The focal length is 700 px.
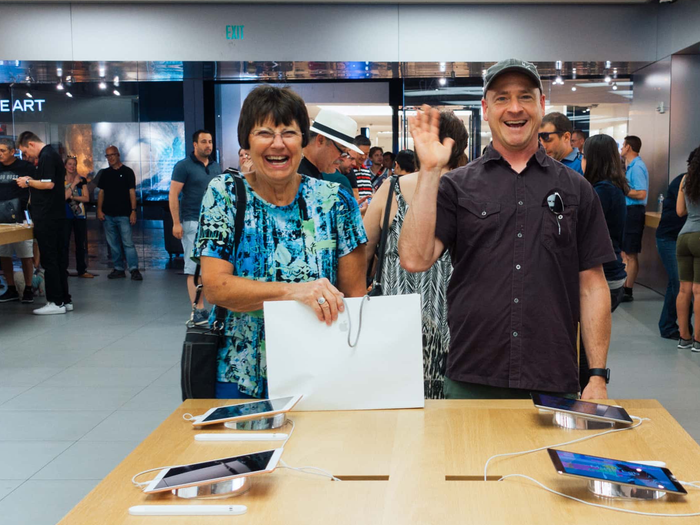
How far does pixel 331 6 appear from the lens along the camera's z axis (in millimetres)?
8203

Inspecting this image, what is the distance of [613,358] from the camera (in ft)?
16.9

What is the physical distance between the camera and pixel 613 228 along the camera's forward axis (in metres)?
4.12

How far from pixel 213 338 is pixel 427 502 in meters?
0.98

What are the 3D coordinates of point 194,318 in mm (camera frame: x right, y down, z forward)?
(-486, 173, 2304)

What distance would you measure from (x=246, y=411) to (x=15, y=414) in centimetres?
318

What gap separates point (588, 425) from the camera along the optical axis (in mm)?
1725

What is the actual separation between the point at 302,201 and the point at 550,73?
7.39 m

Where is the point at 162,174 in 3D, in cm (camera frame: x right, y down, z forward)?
(-264, -126, 1034)

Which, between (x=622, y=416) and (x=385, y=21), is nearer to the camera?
(x=622, y=416)

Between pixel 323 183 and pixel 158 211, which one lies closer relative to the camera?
pixel 323 183

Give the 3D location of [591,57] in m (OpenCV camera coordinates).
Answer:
(2.84, -2.41, 7.95)

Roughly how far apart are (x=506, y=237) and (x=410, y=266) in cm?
29

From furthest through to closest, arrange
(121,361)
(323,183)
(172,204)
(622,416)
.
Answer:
(172,204)
(121,361)
(323,183)
(622,416)

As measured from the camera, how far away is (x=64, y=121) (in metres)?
10.3

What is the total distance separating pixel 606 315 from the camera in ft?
6.65

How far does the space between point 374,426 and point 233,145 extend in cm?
864

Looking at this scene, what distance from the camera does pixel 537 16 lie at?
795 centimetres

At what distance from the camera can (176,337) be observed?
20.5 ft

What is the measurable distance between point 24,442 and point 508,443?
317 centimetres

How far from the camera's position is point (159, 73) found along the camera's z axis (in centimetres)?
917

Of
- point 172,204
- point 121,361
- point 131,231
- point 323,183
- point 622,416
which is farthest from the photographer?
point 131,231
